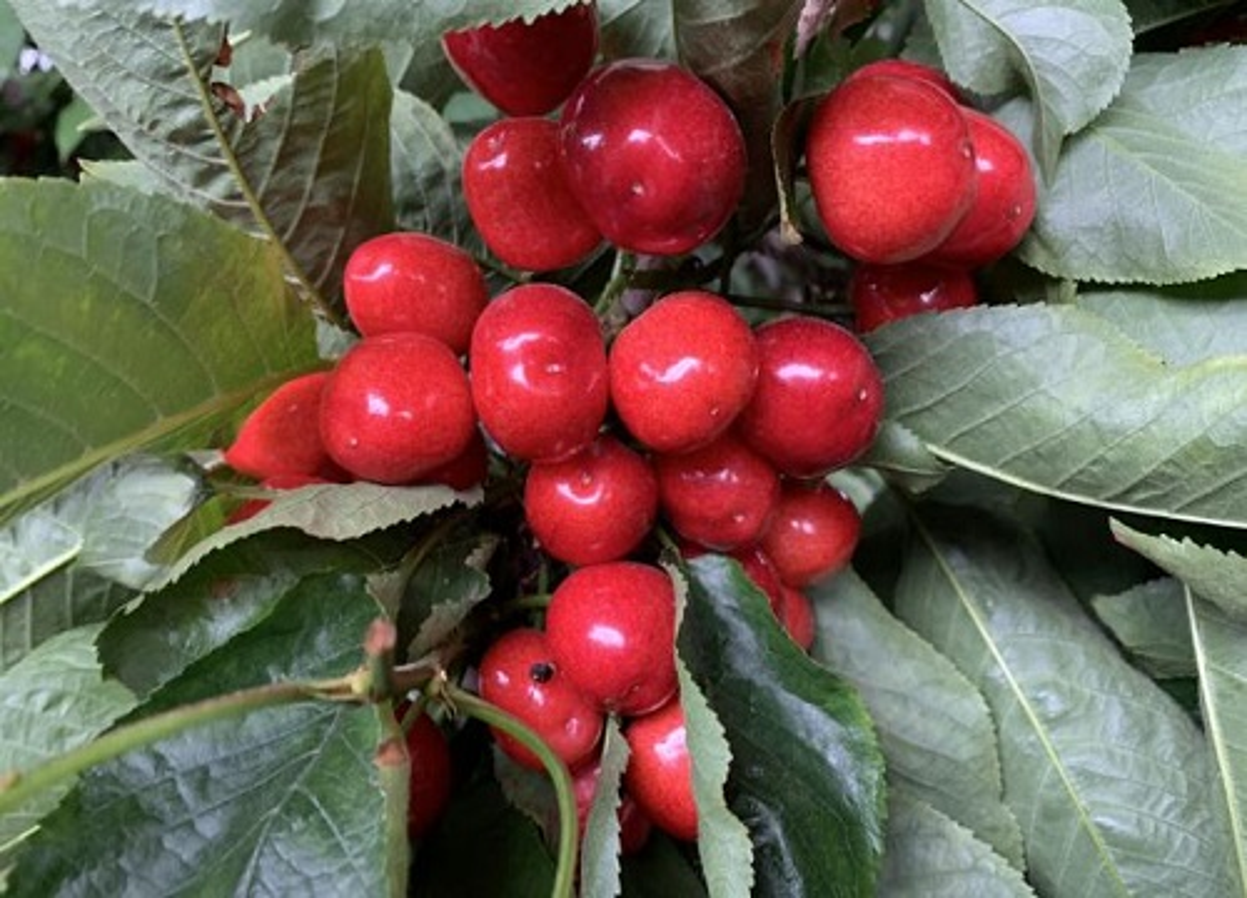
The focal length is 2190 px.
How much is the width of the cherry near column 652, row 155? -> 0.023 m
How much is the width of the cluster of cherries near column 914, row 188? -> 0.035 m
Measure the cluster of cherries near column 914, row 188 to the cherry near column 652, row 155, straight line. -> 0.036 m
